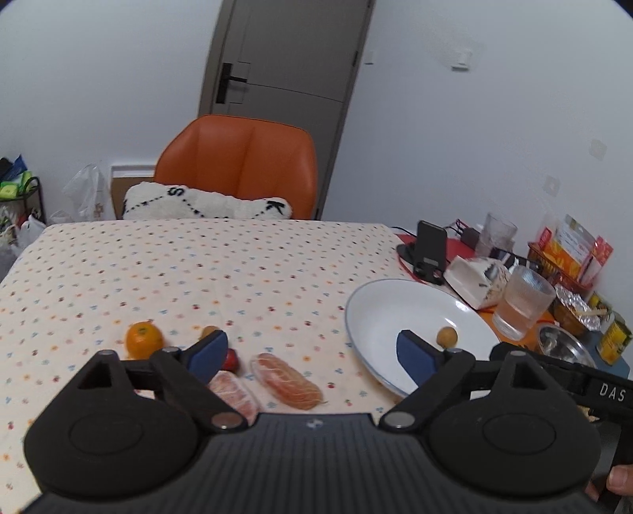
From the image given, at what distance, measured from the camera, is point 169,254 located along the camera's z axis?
384 millimetres

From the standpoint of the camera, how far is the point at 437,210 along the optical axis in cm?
109.6

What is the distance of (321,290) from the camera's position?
15.45 inches

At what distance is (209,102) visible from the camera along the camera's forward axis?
4.439 feet

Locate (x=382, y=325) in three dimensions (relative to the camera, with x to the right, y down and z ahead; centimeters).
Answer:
(8.2, 7.4, 34.2)

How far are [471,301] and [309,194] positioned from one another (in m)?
0.47

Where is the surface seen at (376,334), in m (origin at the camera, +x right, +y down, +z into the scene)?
(0.071, 0.081, 0.326)

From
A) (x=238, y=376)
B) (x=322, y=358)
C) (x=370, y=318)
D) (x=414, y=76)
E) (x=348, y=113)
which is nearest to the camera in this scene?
(x=238, y=376)

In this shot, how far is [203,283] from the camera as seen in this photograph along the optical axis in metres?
0.35

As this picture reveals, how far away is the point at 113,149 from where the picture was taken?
126.3 centimetres

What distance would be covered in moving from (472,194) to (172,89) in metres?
1.52

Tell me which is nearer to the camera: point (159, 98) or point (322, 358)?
point (322, 358)

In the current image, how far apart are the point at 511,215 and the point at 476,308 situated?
0.58 meters

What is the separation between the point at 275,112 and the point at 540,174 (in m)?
1.39

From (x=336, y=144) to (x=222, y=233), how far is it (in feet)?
4.97

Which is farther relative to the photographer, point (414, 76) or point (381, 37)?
point (381, 37)

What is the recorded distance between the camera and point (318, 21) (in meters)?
1.28

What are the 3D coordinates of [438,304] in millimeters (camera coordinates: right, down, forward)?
(168, 55, 372)

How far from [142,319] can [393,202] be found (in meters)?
1.26

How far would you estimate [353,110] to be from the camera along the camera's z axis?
160.5cm

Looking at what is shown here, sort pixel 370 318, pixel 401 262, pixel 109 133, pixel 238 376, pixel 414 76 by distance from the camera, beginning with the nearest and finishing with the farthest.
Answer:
pixel 238 376 → pixel 370 318 → pixel 401 262 → pixel 414 76 → pixel 109 133

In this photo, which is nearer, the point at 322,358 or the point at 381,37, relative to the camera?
the point at 322,358

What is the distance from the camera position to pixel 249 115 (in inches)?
58.23
